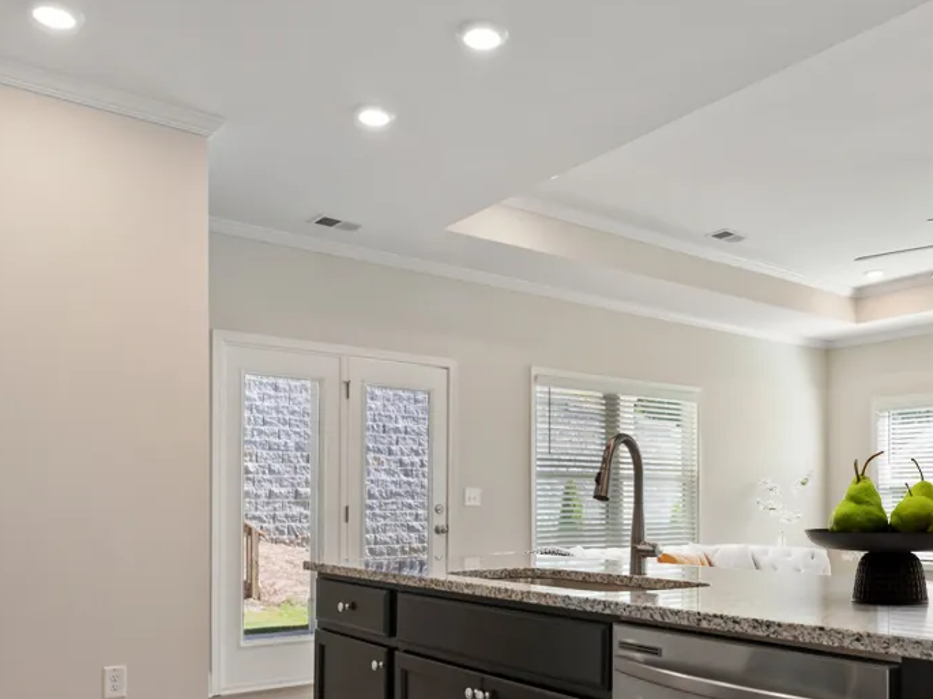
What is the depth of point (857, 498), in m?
1.985
